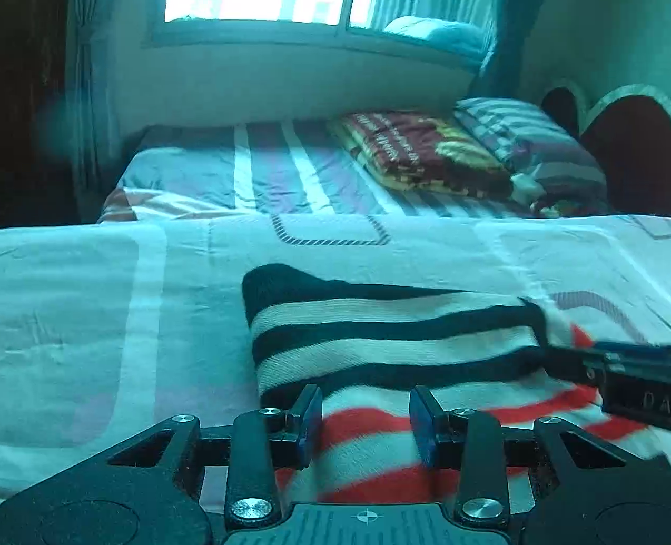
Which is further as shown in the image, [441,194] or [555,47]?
[555,47]

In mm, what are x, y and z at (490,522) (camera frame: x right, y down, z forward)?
(26, 42, 53)

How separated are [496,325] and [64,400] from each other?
0.279m

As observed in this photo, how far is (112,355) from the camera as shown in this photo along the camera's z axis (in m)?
0.227

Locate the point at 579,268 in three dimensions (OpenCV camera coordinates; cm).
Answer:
(28.0, -0.9, 39.5)

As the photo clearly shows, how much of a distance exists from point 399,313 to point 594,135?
1.847 m

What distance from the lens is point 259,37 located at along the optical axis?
1440 millimetres

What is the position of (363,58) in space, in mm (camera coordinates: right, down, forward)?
(105, -969, 1595)

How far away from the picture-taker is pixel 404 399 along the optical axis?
0.591 ft

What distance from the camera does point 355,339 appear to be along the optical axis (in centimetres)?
21.5

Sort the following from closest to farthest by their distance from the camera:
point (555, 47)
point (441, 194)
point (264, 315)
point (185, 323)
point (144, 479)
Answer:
1. point (144, 479)
2. point (264, 315)
3. point (185, 323)
4. point (441, 194)
5. point (555, 47)

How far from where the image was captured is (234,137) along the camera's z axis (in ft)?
4.794

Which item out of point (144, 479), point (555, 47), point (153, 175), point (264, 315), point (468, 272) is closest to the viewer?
point (144, 479)

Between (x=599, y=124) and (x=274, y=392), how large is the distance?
76.49 inches

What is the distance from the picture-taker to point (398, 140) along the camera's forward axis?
49.05 inches

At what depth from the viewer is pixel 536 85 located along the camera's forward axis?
1753 millimetres

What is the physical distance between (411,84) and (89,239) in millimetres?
1738

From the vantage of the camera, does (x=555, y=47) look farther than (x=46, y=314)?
Yes

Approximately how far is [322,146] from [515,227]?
1.135 metres

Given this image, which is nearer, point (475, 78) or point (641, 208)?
point (641, 208)

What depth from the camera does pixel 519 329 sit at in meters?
0.234

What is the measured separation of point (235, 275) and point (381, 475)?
0.210 meters

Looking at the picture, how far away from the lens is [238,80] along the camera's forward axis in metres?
1.511
